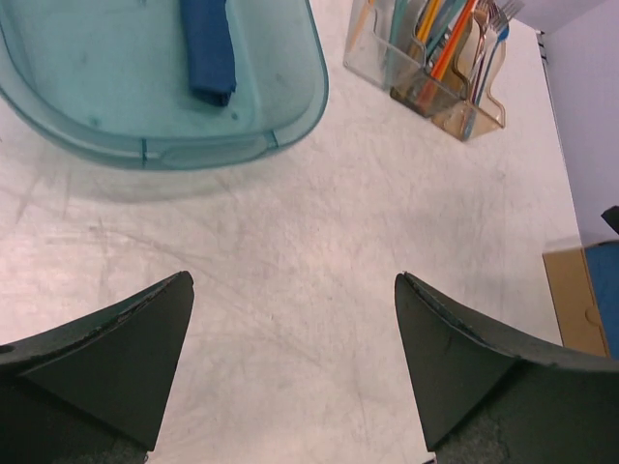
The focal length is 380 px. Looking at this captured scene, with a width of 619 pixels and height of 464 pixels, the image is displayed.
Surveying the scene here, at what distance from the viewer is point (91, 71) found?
0.320 metres

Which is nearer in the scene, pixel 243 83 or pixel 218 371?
pixel 218 371

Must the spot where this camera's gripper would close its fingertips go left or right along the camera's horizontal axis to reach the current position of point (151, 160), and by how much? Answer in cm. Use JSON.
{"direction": "left", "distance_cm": 10.0}

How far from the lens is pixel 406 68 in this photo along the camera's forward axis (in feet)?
1.497

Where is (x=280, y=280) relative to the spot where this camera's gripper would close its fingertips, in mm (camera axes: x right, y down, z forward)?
(-22, 27, 227)

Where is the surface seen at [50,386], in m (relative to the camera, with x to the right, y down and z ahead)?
(-0.046, 0.027, 0.068)

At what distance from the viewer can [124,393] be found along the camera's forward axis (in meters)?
0.094

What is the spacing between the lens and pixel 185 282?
5.54 inches

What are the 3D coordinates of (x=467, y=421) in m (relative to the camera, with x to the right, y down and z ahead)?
(0.035, 0.041, 0.083)

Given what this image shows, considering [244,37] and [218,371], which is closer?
[218,371]

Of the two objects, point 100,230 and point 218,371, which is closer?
point 100,230

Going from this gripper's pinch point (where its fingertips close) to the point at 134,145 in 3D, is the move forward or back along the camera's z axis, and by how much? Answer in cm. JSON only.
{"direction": "forward", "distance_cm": 9.4}

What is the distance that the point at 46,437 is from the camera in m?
0.068

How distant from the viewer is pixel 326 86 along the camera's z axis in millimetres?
352

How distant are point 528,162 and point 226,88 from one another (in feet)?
1.872

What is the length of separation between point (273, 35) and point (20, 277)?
34.5 cm

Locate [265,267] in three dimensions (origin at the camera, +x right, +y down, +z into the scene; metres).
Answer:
(-0.041, 0.030, 0.371)

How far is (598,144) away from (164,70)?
2.690 ft

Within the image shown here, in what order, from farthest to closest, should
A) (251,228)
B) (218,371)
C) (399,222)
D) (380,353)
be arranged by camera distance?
(399,222) → (380,353) → (251,228) → (218,371)

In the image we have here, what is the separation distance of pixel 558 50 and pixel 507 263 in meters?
0.557

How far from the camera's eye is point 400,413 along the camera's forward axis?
423 millimetres

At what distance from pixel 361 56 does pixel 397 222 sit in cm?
21.1

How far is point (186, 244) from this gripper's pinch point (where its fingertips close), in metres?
0.213

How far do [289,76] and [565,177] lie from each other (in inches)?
23.83

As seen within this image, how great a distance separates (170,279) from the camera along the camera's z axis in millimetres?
132

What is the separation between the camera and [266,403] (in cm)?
34.7

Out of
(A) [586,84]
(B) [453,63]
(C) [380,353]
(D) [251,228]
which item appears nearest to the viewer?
(D) [251,228]
